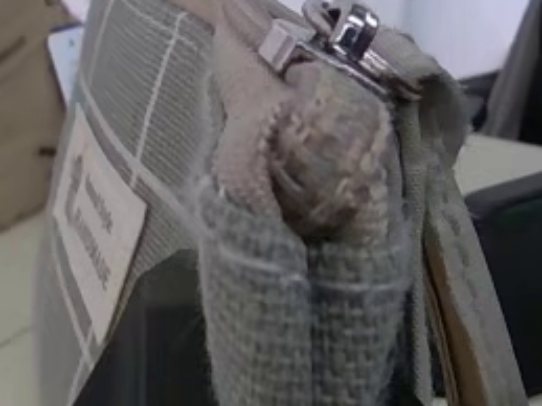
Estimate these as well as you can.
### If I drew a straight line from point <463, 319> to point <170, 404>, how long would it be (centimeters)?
Estimated: 3.0 cm.

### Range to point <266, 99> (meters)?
0.069 m or so.

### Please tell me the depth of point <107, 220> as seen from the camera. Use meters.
The camera is 0.142 m from point <107, 220>.

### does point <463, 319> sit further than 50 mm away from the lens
yes

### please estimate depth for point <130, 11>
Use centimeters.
That's 14.6 cm.

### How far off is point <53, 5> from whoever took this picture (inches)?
17.0 in, roughly.

